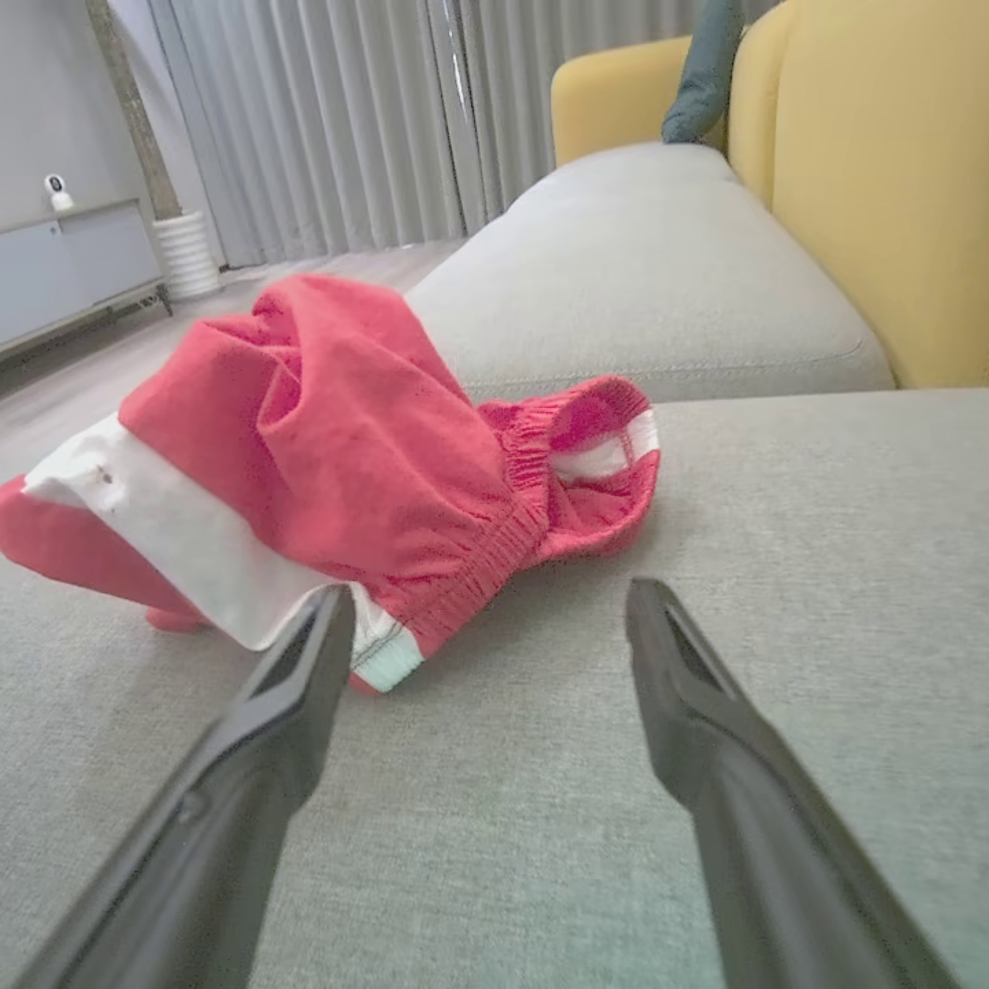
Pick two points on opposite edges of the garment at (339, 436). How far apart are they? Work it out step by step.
True size ≈ 13.4 cm
Opposite edges: (260, 647), (395, 292)
Apparent size = √((395 - 260)² + (647 - 292)²) = 380 px
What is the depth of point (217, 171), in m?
3.724
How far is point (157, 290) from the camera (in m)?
3.061
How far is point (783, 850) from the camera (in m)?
0.064
